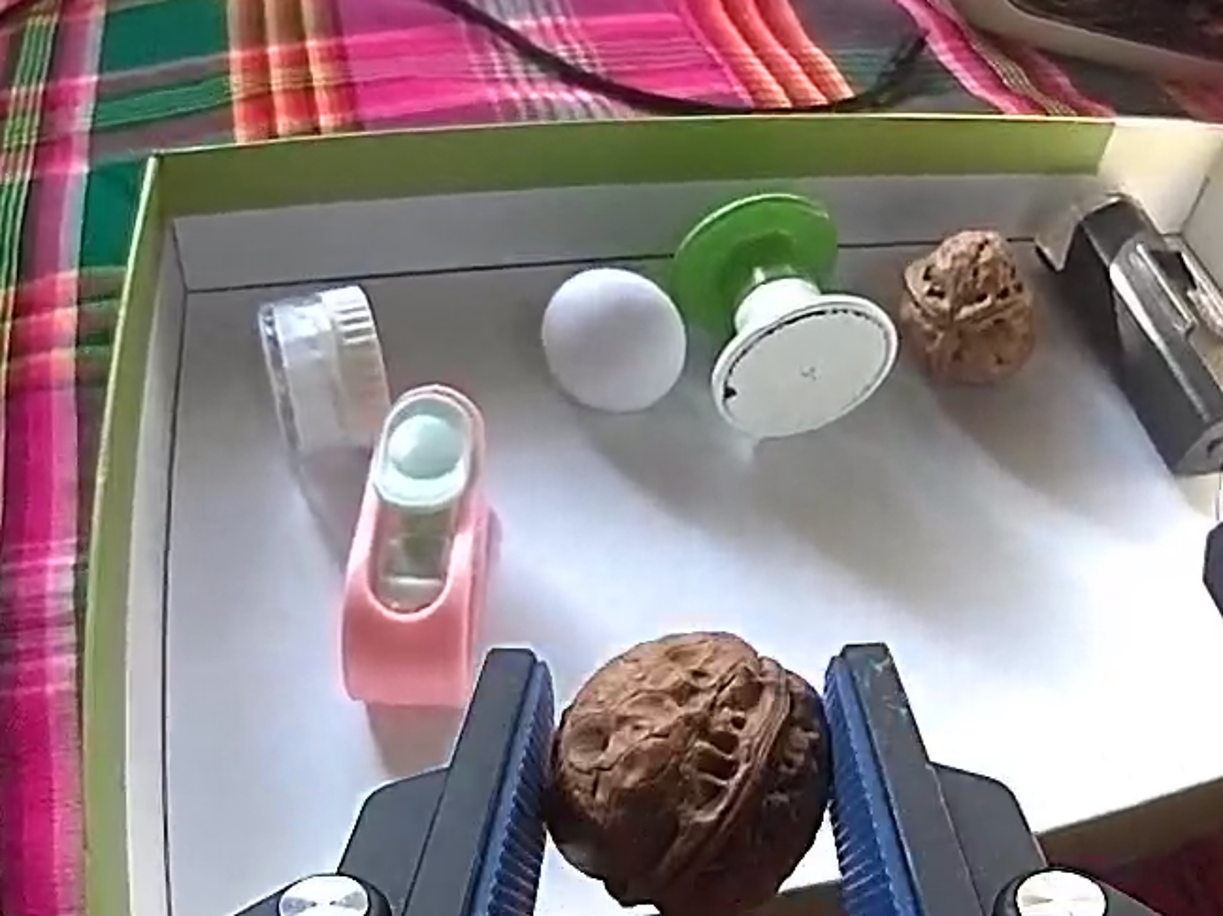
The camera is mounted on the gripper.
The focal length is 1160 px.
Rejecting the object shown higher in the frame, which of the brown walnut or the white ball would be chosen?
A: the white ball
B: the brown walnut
B

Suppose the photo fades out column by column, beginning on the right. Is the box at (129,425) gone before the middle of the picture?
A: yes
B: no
B

